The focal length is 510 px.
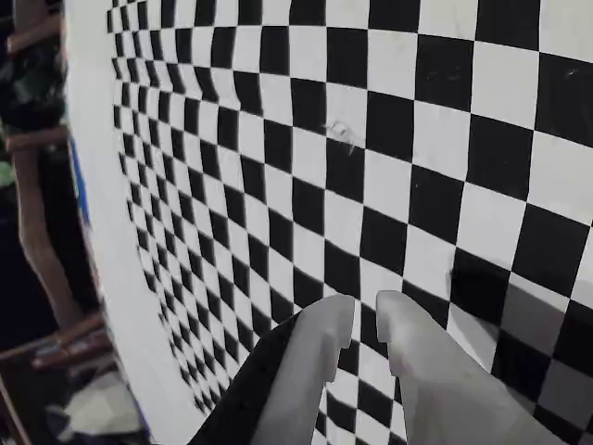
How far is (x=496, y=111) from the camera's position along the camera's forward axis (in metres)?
0.125

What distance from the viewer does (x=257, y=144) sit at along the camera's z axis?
21.8 centimetres

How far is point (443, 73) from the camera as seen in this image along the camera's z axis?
0.134m

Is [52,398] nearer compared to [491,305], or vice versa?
[491,305]

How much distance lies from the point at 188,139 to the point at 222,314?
109 mm

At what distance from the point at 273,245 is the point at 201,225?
7.9 centimetres

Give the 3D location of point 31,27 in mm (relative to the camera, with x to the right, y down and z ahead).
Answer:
(-404, -257, 512)

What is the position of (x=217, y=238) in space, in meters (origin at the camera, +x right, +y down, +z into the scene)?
(-0.065, 0.011, 0.279)

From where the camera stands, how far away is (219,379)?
347 mm

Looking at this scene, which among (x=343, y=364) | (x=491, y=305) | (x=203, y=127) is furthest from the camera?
(x=203, y=127)

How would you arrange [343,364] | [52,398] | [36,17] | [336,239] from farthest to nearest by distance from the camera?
[52,398], [36,17], [343,364], [336,239]

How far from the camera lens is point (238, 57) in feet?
0.681

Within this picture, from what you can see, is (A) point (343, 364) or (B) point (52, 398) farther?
(B) point (52, 398)

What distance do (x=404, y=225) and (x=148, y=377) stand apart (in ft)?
1.651

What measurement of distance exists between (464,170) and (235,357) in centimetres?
21.8

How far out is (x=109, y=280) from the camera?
1.806 ft

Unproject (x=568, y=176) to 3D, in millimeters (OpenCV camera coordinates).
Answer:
(58, -11, 113)

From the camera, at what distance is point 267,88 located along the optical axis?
19.9cm

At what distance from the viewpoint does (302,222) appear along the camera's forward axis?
20.7 cm

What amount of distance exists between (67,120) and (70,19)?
0.141 meters

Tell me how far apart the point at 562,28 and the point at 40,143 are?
82.4 cm

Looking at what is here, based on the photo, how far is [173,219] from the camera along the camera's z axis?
0.325 m

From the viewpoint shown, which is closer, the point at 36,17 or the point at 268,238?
the point at 268,238
